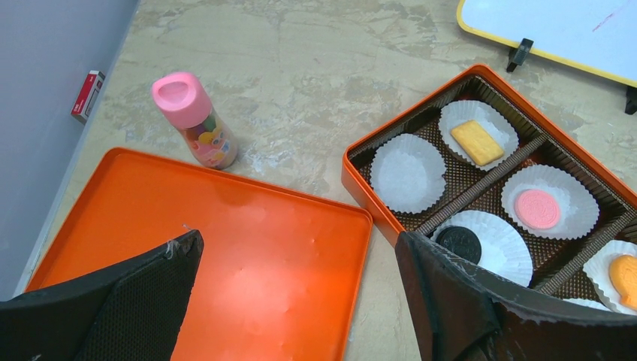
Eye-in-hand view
If the pink cookie were pushed directly away from the centre of the photo, which way would it move in the image, right or left? Answer in JSON. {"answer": "right"}
If the pink-capped bottle seen at [179, 97] were pushed a little toward the left edge of the frame, would it get farther from the centre? Answer in JSON. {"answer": "yes"}
Turn this photo upside down. Is the pink-capped bottle seen at [179, 97] then to the left or right of the gripper? Answer in JSON. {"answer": "right"}
If the items were listed from top to bottom as they appear in the image, would the pink cookie come before the pink-capped bottle seen at [179, 97]? Answer in JSON. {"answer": "no"}
For the pink cookie to be kept by the crop, which half of the frame should be trimmed off, right or left? Answer in JSON. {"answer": "left"}
